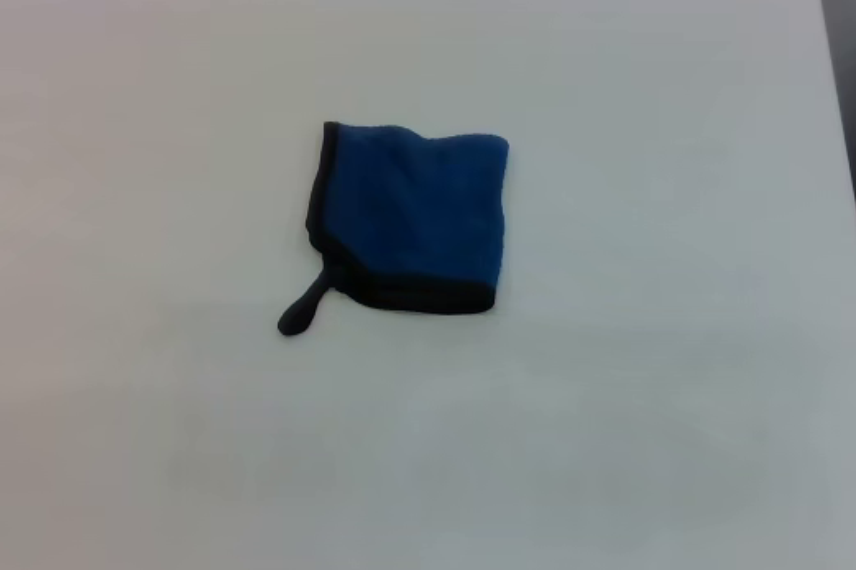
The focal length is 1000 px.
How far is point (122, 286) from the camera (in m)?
0.541
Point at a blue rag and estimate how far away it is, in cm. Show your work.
Pixel: (406, 214)
Opposite edges: (308, 228), (501, 242)
Apparent span = √((501 - 308)² + (242 - 228)²) = 194 px
Actual span ≈ 10.8 cm
Depth = focal length · actual span / apparent span = 1000 · 10.8 / 194 = 55.7 cm
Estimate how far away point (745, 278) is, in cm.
55.6
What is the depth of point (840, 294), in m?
0.553
